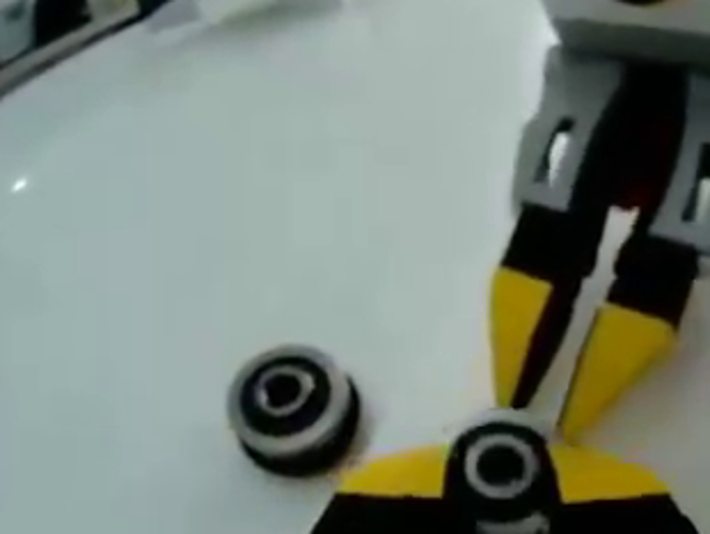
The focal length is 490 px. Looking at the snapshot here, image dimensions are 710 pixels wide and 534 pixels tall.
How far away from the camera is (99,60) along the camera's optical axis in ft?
2.51

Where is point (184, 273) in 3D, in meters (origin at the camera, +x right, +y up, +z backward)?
(-0.089, -0.005, -0.241)

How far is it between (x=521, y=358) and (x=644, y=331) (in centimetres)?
3.8

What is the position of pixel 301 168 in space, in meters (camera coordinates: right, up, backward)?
(-0.035, 0.060, -0.300)

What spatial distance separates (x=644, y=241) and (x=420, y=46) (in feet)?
1.35

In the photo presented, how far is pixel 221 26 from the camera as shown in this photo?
73.3 centimetres

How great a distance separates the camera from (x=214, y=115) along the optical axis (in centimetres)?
40.3

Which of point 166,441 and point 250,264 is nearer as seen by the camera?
point 166,441

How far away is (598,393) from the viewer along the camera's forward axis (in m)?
0.12

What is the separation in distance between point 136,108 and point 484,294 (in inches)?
17.35

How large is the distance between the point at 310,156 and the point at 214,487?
0.21 metres

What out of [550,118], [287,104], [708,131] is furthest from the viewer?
[287,104]

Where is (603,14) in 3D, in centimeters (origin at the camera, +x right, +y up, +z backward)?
(6.8, 7.2, -11.2)

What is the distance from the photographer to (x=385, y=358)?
0.18 m

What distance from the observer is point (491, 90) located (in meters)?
0.35

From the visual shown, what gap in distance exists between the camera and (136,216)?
0.29 meters

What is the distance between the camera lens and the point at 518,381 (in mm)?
138

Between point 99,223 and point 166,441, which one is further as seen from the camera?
point 99,223

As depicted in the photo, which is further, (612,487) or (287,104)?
(287,104)

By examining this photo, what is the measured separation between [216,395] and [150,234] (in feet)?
0.44

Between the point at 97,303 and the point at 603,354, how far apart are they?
0.779 ft

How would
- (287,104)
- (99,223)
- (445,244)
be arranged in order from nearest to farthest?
(445,244) → (99,223) → (287,104)

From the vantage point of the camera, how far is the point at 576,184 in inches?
5.40
